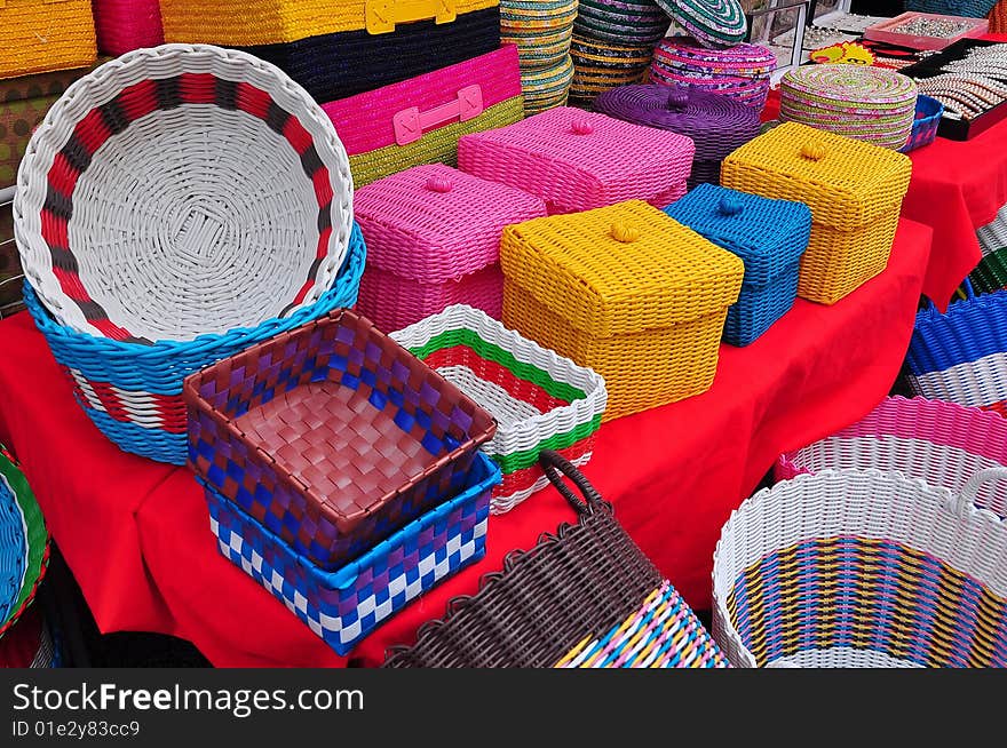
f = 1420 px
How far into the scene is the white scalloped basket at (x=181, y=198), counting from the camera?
4.9 feet.

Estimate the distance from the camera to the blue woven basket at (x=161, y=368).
4.2 feet.

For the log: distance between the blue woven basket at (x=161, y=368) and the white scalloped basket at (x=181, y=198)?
0.9 feet.

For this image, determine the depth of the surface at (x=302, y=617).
4.1 feet.

